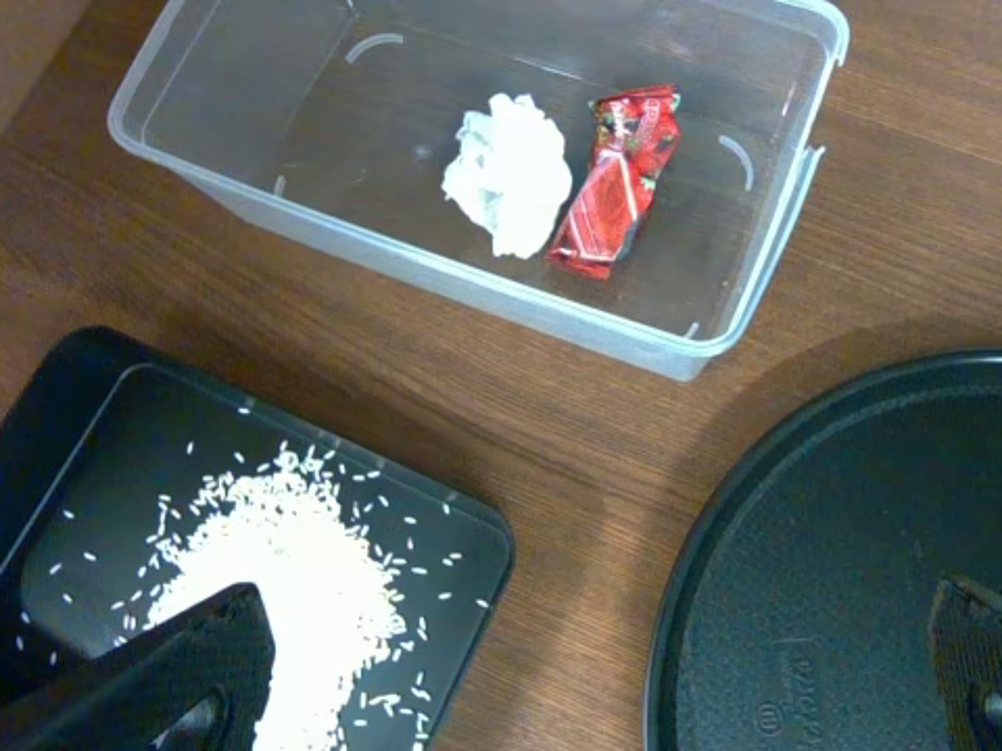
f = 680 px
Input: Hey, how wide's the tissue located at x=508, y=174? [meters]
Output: 0.069 m
